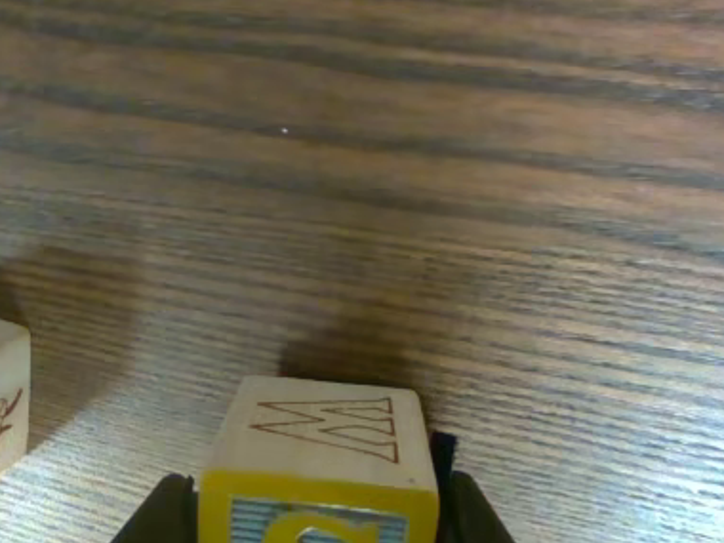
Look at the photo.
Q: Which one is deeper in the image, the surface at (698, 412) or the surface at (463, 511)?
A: The surface at (698, 412)
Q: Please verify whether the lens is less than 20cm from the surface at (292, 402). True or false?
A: True
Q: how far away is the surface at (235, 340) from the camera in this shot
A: Approximately 11.0cm
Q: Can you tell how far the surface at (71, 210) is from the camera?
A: Approximately 11.1cm
